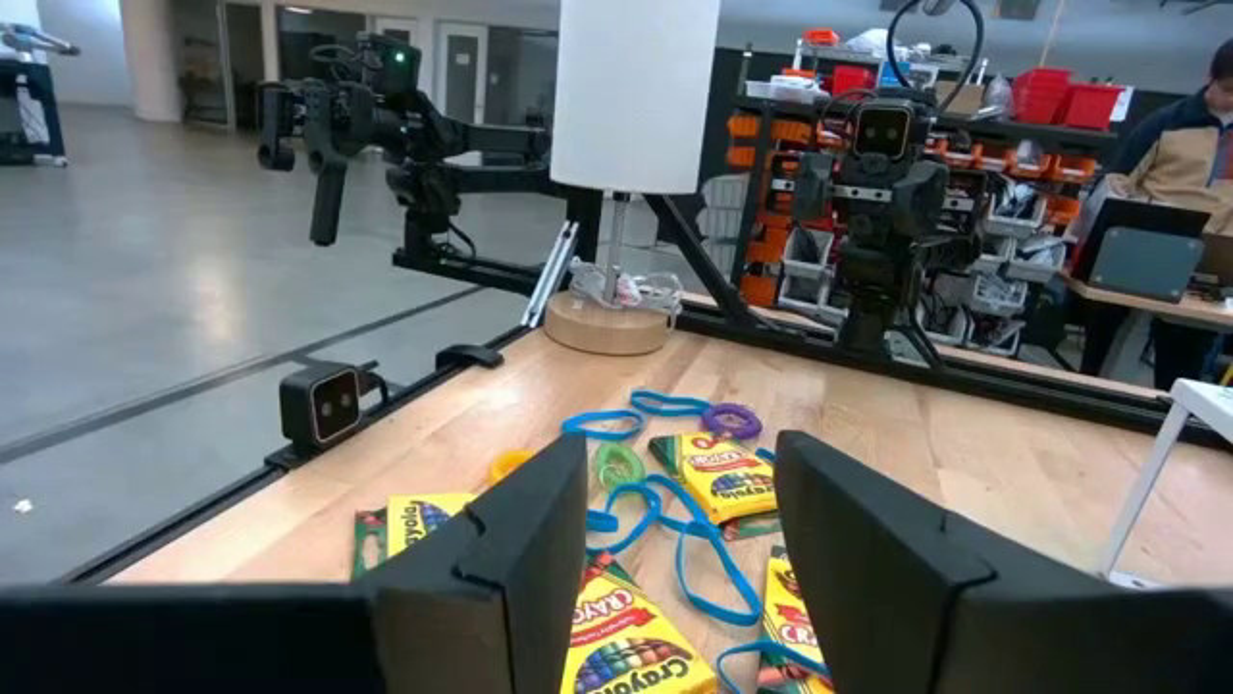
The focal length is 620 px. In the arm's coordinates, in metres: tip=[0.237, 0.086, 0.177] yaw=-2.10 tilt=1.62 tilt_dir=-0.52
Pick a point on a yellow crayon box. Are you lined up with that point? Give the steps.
Yellow crayon box: at (630, 654)
Going straight down, the gripper lands: below the picture
Gap right in the picture ≈ 0.015 m
Gap up in the picture ≈ 0.131 m
Picture right, in the arm's axes = (cos(yaw), sin(yaw)) = (cos(-2.10), sin(-2.10)) = (-0.505, -0.863)
Picture up, in the arm's axes = (-sin(yaw), cos(yaw)) = (0.863, -0.505)
Move = gap right * picture right + gap up * picture up = 0.015 * (-0.505, -0.863) + 0.131 * (0.863, -0.505) = (0.105, -0.079) m
New position = tip + move = (0.237, 0.086) + (0.105, -0.079) = (0.342, 0.007) m
Distance to move = sqrt(0.105^2 + (-0.079)^2) = 0.131 m
Lined up (within 0.02 m)? 0.131 >= 0.02, so no
